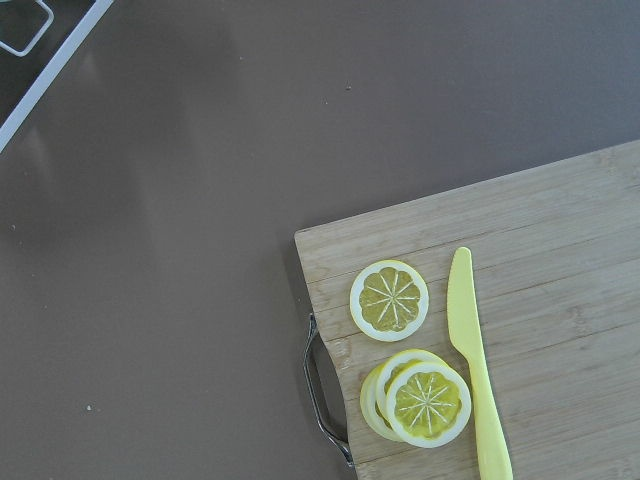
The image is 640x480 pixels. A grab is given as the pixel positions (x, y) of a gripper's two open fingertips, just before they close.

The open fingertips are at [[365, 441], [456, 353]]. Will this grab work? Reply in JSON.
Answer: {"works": true}

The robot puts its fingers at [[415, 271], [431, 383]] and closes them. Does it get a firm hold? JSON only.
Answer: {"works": false, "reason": "finger_hits_object"}

